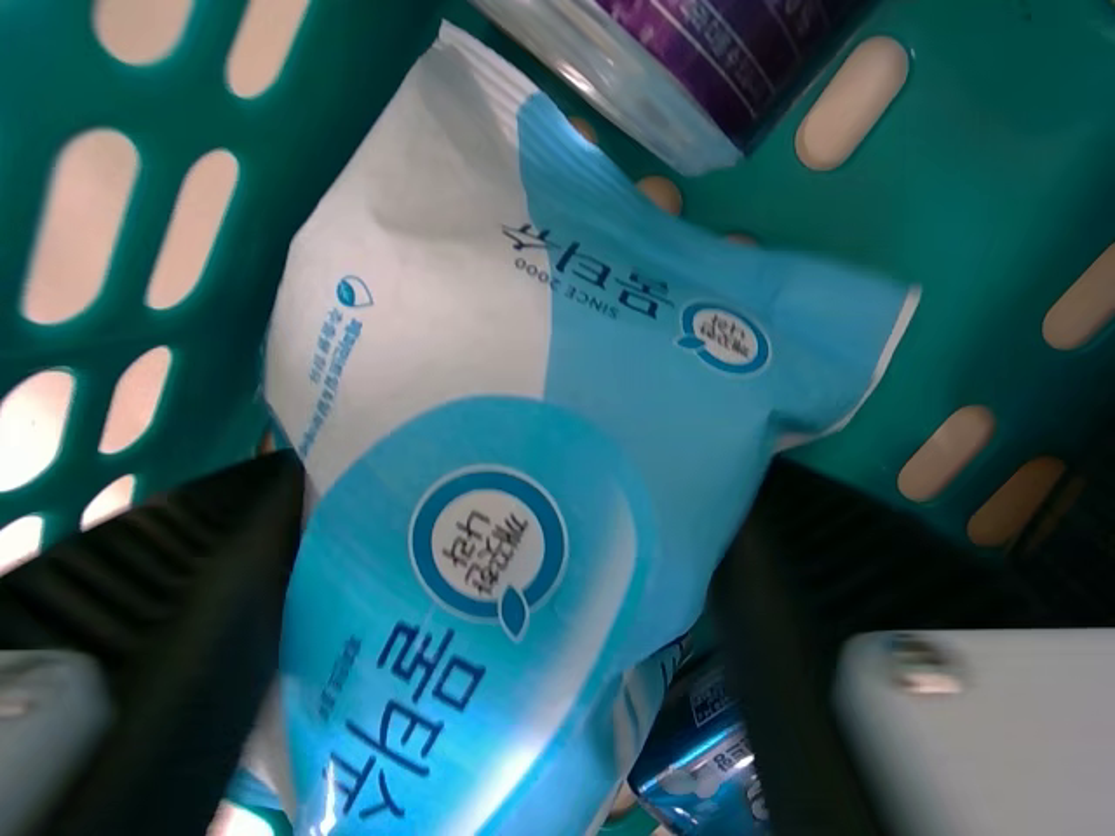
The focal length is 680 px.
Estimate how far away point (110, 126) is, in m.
0.073
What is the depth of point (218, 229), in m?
0.100
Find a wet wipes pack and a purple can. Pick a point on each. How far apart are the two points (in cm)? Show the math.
Wet wipes pack: at (535, 387), depth ≈ 8.9 cm
Purple can: at (694, 77), depth ≈ 6.7 cm
Difference across the image ≈ 3.4 cm
Depth difference = 8.9 − 6.7 = 2.2 cm
Total distance = √(difference across the image² + depth difference²) = √(3.4² + 2.2²) = 4.0 cm
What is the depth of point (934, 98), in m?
0.110
